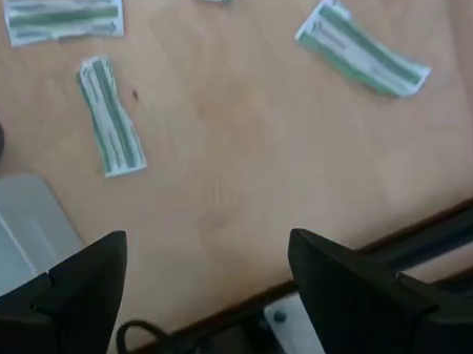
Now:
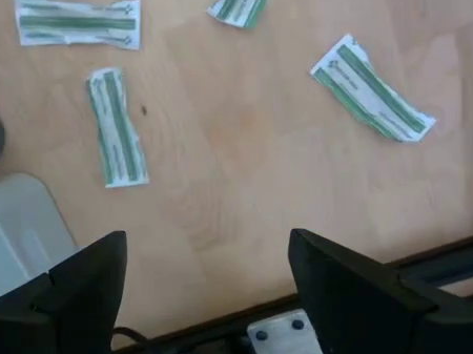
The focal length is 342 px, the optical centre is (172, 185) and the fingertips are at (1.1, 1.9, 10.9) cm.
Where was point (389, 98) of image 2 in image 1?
[379, 54]
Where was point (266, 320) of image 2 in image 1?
[283, 299]
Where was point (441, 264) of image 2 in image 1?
[465, 219]
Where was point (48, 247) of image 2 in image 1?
[53, 241]
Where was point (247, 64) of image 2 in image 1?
[231, 37]
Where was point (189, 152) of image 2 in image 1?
[184, 132]
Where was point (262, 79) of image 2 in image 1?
[248, 50]
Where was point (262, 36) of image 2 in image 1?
[242, 8]
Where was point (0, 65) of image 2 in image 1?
out of view
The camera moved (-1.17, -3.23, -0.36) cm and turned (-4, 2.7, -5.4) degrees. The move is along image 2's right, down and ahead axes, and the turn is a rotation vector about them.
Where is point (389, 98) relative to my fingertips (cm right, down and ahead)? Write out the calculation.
Same point in image 1: (379, 54)
Lens distortion: small
Without the rotation = (379, 54) rotated by (4, -2.7, 5.4) degrees = (375, 50)
Disparity in y = 50 - 98 = -48 px
Pixels from centre = 50 - 185 = -135 px
Depth = (focal length · move down - pixels from centre · move ahead) / disparity = (342 · (-3.23) - (-135) · (-0.36)) / (-48) = (-1104.66 - 48.6) / (-48) = -1153.26 / (-48) = 24.0 cm
Right of the camera ≈ 15.4 cm
Down from the camera ≈ -6.2 cm
Offset = (right, down, depth) - fingertips = (15.4, -6.2, 24.0) - (1.1, 1.9, 10.9) = (14.3, -8.1, 13.1) cm
Between the fingers? no
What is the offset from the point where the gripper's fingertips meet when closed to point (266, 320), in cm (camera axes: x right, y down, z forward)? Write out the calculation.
Same point in image 1: (283, 299)
Lens distortion: small
Without the rotation = (283, 299) rotated by (4, -2.7, 5.4) degrees = (254, 281)
Disparity in y = 281 - 320 = -39 px
Pixels from centre = 281 - 185 = 96 px
Depth = (focal length · move down - pixels from centre · move ahead) / disparity = (342 · (-3.23) - 96 · (-0.36)) / (-39) = (-1104.66 - (-34.56)) / (-39) = -1070.1 / (-39) = 27.4 cm
Right of the camera = (x - centre x) · depth / focal length = (266 - 172) · 27.4 / 342 = 7.5 cm
Down from the camera = (y - centre y) · depth / focal length = (320 - 185) · 27.4 / 342 = 10.8 cm
Offset = (right, down, depth) - fingertips = (7.5, 10.8, 27.4) - (1.1, 1.9, 10.9) = (6.4, 8.9, 16.5) cm
Between the fingers? no
